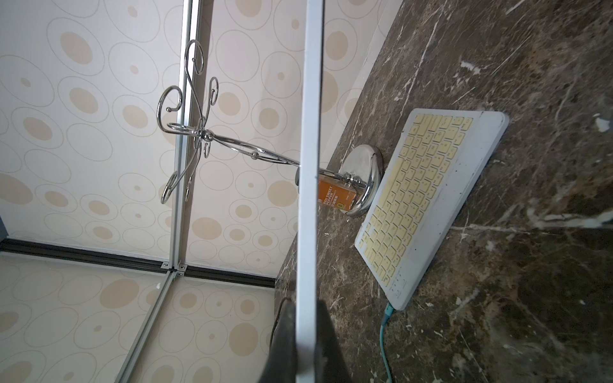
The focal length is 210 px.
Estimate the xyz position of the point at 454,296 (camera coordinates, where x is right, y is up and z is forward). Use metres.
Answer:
(0.155, -0.103, 0.223)

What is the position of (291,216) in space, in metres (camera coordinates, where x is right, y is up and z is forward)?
(-0.053, -0.095, 0.818)

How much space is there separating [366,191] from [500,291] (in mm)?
230

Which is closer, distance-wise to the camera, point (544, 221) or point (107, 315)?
point (544, 221)

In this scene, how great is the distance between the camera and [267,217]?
0.81 m

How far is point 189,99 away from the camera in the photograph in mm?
541

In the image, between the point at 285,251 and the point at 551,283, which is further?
the point at 285,251

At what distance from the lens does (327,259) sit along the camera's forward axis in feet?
1.70

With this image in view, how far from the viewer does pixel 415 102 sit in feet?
1.15

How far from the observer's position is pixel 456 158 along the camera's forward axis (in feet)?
0.83

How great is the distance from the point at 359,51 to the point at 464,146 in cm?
42.2

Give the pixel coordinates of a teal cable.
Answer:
[388,314]

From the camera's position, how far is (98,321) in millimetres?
670

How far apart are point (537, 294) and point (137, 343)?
0.91 m

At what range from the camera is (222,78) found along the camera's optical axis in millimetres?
555

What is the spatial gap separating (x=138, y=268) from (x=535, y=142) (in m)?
1.10

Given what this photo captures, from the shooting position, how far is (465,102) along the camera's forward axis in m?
0.27

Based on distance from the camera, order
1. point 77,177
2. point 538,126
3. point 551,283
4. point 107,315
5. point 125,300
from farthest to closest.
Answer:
point 125,300 → point 107,315 → point 77,177 → point 538,126 → point 551,283
